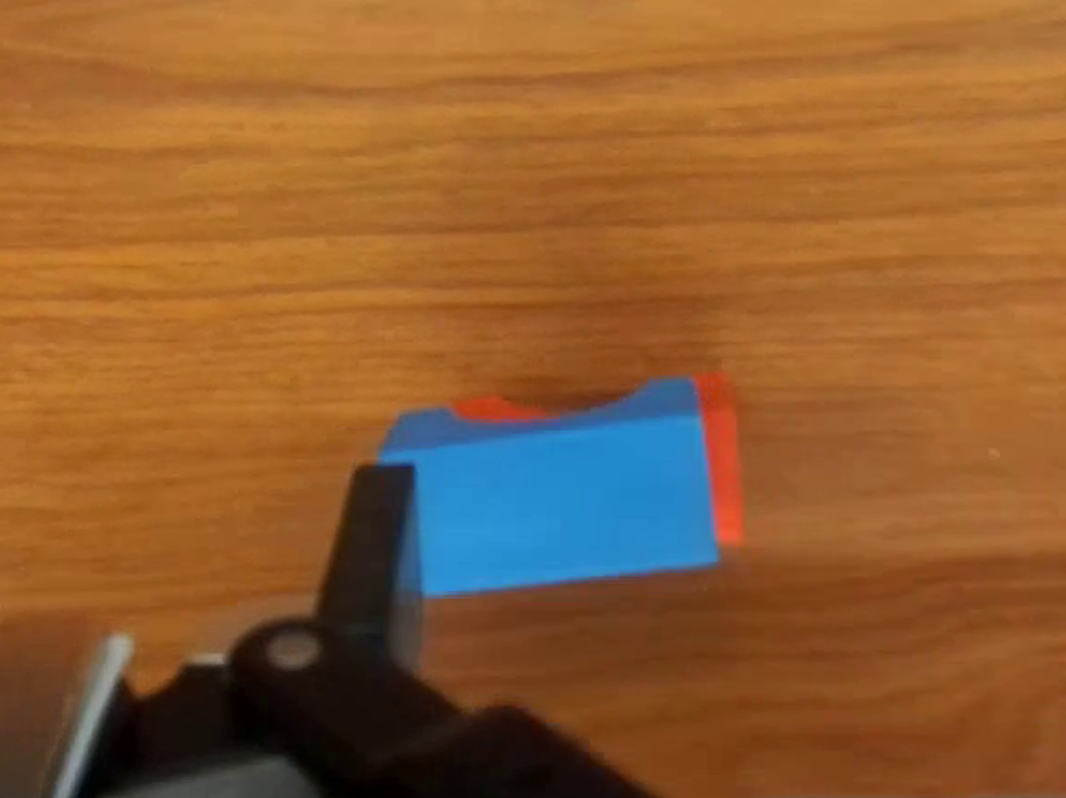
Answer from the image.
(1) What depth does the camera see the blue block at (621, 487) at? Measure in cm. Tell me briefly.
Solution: 25.9 centimeters from the camera.
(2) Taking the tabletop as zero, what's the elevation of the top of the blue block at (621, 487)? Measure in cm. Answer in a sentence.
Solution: It reaches 5.4 centimeters.
